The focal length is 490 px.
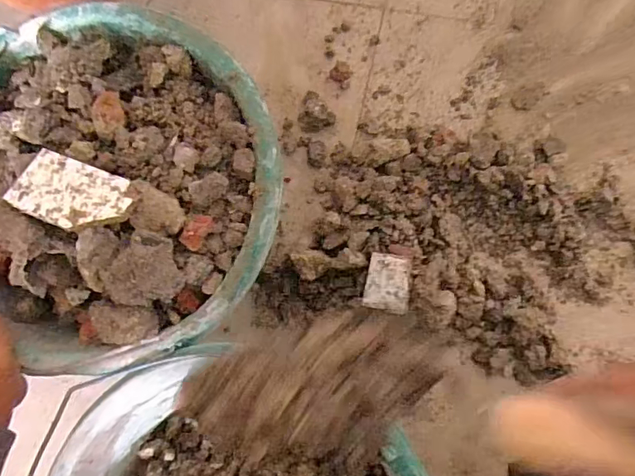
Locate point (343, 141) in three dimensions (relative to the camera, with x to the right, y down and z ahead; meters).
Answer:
(0.027, -0.102, 0.510)

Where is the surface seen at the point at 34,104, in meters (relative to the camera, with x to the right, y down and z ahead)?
(-0.196, -0.093, 0.336)

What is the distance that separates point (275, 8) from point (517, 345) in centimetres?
42.6

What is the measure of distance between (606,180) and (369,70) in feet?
0.85

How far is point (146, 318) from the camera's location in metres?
0.34

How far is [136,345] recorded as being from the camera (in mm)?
329

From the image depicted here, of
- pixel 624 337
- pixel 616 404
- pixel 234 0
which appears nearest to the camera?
pixel 616 404

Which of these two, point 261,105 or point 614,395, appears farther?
point 261,105

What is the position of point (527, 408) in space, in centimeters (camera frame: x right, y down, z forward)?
(10.0, 8.1, 23.2)

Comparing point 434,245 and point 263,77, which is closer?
point 434,245

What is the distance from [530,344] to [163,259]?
1.096 ft

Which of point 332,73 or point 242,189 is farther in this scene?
point 332,73

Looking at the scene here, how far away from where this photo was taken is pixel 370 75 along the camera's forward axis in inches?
20.19

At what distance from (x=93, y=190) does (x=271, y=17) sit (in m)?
0.32

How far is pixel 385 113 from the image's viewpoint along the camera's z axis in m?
0.51

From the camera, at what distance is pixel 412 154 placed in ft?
1.54

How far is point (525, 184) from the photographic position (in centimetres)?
45.4

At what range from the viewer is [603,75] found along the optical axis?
1.577 ft

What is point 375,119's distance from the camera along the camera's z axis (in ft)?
1.67

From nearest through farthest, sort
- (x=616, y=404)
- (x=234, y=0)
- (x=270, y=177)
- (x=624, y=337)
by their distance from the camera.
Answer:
(x=616, y=404), (x=270, y=177), (x=624, y=337), (x=234, y=0)

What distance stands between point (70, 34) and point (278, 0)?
0.782 ft

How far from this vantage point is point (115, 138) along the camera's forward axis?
1.088 ft

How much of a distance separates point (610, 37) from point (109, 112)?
0.47 m
